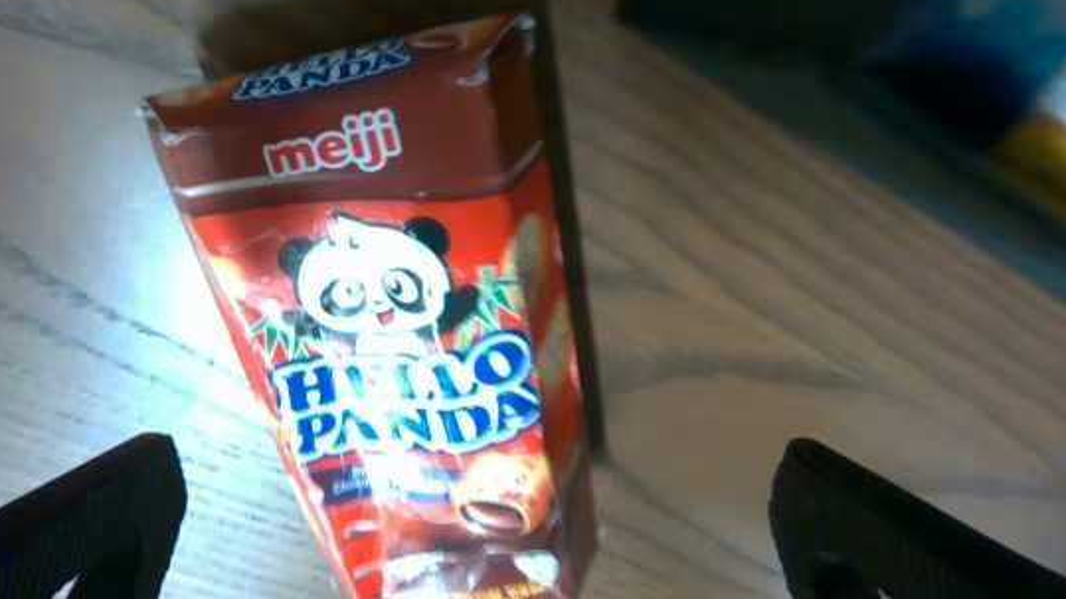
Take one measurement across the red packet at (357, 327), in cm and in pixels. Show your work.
True size ≈ 7.2 cm
Edges: (235, 343), (567, 302)
Size in the image = √((567 - 235)² + (343 - 302)²) = 335 px
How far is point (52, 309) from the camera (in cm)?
16.4
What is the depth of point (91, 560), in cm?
7.6
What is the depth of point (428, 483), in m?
0.141
